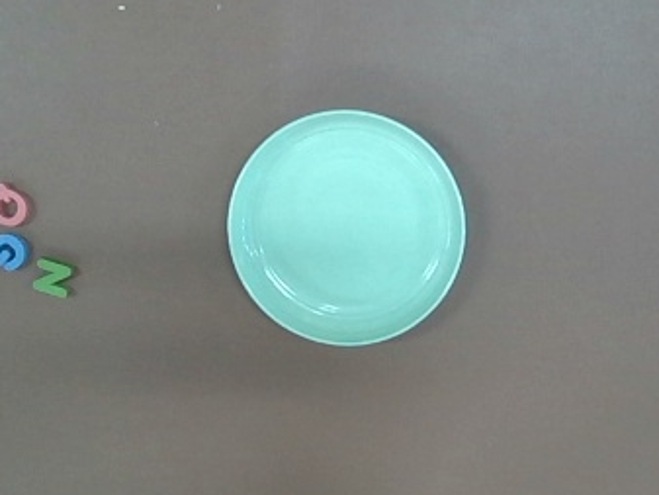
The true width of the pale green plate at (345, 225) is twenty centimetres.
